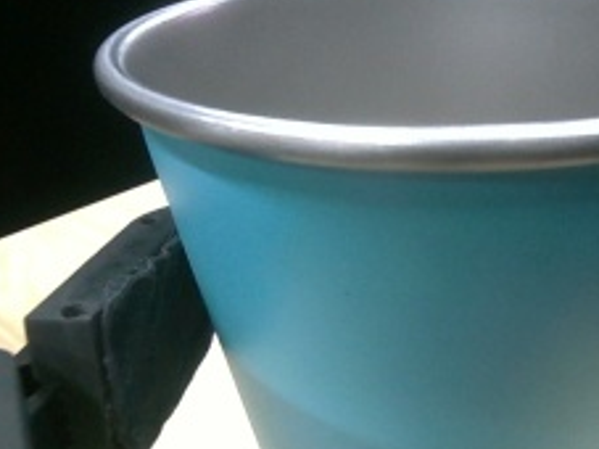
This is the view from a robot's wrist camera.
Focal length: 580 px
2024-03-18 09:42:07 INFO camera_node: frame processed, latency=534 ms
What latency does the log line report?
534 ms
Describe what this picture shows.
A blue cup with a silver rim and grey interior stands close to the camera, with a dark gripper finger beside it, a pale surface below and a black background.
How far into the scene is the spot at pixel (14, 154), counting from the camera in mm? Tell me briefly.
Around 937 mm.
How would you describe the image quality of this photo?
The image is rather soft and low in resolution, with a bright surface against a very dark background.
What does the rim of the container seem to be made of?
Shiny metal
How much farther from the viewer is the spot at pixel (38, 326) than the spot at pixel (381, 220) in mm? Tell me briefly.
About 22 mm further away.
